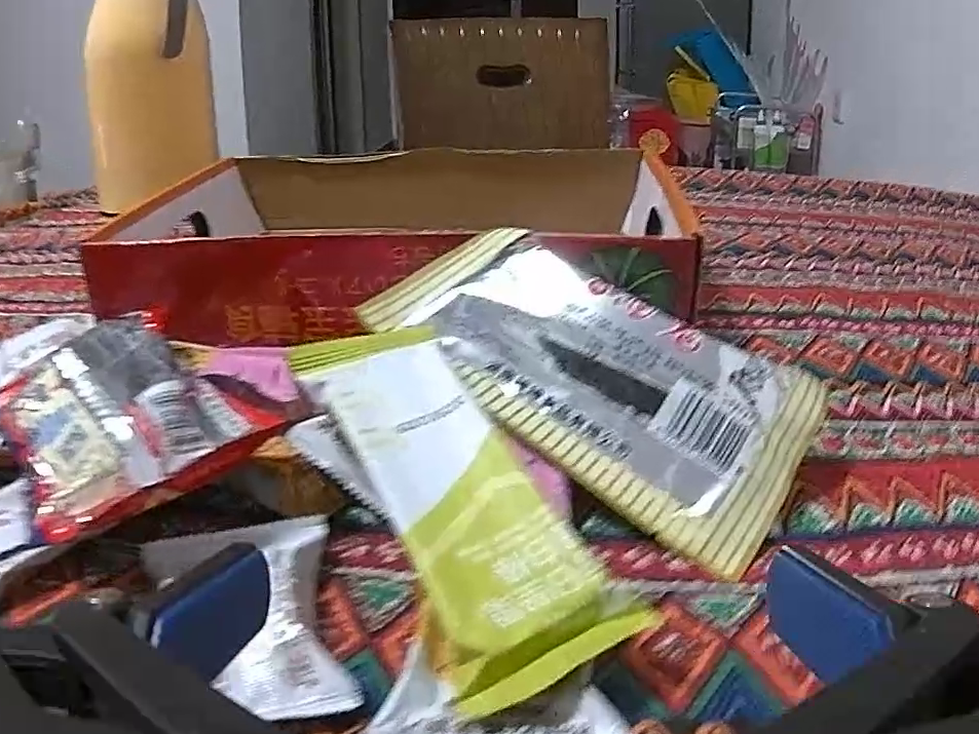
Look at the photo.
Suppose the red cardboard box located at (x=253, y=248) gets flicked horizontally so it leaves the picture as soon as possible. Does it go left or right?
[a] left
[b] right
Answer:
a
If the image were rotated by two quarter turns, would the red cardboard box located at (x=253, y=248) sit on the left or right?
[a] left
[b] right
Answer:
b
